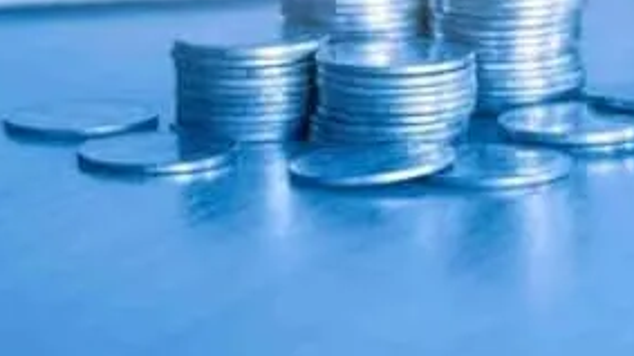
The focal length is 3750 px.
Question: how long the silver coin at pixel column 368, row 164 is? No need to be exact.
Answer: 2 cm

